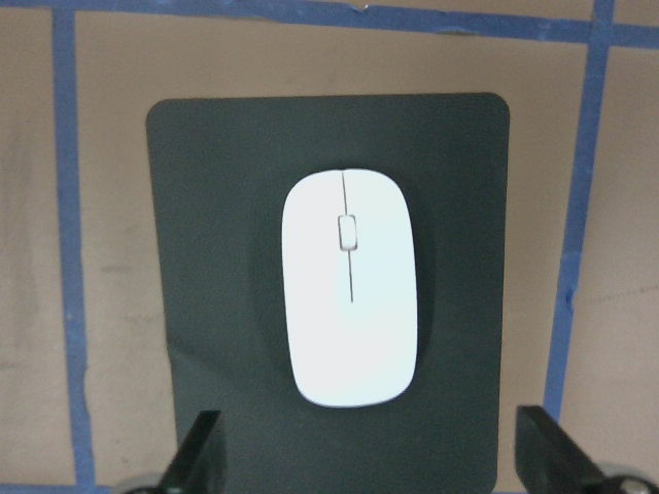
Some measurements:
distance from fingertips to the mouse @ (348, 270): 67mm
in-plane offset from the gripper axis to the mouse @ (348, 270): left: 5mm, up: 45mm
